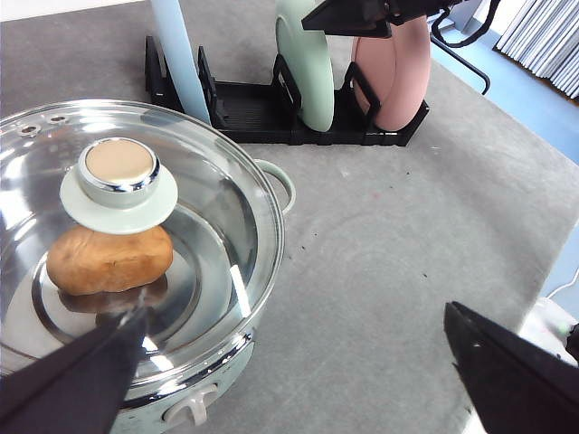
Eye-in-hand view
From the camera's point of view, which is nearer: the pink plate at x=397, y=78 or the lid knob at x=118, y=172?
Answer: The lid knob
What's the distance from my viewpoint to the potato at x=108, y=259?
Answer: Roughly 32.0 cm
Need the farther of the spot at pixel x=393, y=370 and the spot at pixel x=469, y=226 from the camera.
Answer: The spot at pixel x=469, y=226
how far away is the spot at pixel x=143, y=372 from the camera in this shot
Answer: Roughly 10.2 cm
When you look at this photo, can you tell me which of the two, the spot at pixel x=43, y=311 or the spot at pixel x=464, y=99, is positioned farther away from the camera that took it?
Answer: The spot at pixel x=464, y=99
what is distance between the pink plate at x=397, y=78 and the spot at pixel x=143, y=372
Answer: Roughly 54.0 cm
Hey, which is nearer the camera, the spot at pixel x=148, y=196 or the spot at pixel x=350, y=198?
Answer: The spot at pixel x=148, y=196
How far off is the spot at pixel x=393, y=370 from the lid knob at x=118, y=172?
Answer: Roughly 33.6 cm
